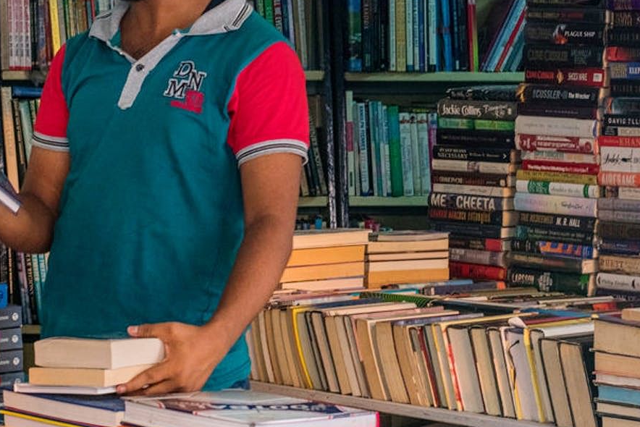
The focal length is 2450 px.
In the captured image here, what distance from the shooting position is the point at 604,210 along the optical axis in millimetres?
6153

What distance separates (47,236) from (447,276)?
9.44 feet

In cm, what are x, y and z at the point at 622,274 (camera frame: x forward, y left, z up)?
(609, -75, -15)

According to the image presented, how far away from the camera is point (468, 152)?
6655 millimetres

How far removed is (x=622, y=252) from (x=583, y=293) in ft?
0.66

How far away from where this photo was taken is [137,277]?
360cm

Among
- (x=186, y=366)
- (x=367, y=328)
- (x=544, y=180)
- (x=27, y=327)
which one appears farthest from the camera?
(x=27, y=327)

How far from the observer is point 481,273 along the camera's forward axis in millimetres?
6620

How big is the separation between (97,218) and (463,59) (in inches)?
214

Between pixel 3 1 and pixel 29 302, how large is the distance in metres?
1.03

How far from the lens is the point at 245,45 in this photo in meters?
3.55

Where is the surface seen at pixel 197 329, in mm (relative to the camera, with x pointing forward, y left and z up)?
(3089, 155, -146)

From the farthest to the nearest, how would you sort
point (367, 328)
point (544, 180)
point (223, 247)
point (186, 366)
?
point (544, 180) → point (367, 328) → point (223, 247) → point (186, 366)

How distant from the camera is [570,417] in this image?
4.81m

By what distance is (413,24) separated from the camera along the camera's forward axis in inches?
347

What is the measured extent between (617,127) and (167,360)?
324cm

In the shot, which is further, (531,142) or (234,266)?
(531,142)

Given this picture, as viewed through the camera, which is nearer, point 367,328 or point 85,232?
point 85,232

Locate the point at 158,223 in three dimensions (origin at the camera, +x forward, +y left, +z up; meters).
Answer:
(3.56, 0.24, -0.02)

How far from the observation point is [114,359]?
2.89m

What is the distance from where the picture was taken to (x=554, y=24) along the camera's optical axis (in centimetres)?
631

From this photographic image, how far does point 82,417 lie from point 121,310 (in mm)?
815
